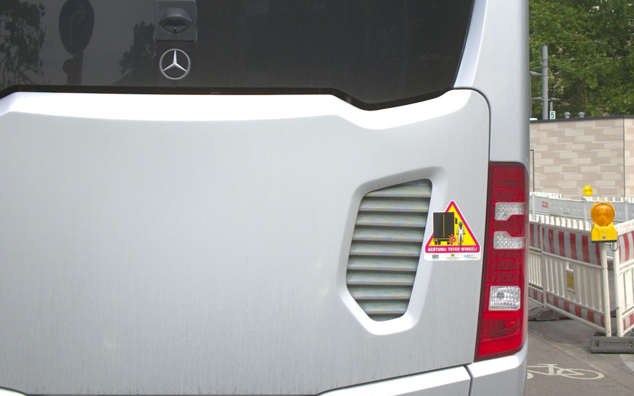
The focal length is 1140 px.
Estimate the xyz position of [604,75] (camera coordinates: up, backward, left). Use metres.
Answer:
(7.66, -71.55, -18.07)

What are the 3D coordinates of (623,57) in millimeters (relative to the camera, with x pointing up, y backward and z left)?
(9740, -79419, -21377)

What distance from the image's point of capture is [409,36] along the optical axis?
380cm

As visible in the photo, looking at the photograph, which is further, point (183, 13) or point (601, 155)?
point (601, 155)

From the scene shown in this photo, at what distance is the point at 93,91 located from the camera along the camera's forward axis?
12.4 ft

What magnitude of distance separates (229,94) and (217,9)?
28 cm

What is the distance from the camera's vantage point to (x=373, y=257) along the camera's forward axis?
152 inches

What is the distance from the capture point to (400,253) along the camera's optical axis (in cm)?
385

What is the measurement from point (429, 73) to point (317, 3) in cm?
46

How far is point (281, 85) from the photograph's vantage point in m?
3.80

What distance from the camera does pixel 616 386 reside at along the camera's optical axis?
8449 millimetres

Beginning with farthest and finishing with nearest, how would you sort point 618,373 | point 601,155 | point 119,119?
point 601,155
point 618,373
point 119,119

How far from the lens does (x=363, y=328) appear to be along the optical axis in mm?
3813

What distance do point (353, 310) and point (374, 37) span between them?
0.91 metres

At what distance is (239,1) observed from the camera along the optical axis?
3835 millimetres

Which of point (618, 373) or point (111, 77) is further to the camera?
point (618, 373)

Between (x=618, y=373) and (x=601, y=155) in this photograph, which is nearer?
(x=618, y=373)

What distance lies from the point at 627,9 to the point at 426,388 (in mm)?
72096

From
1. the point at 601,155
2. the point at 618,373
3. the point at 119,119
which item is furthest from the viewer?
the point at 601,155

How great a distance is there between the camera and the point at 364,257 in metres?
3.85

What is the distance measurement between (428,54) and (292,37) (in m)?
0.46

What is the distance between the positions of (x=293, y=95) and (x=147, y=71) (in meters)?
0.49

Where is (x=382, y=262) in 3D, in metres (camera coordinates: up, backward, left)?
(-0.22, -3.91, -0.23)
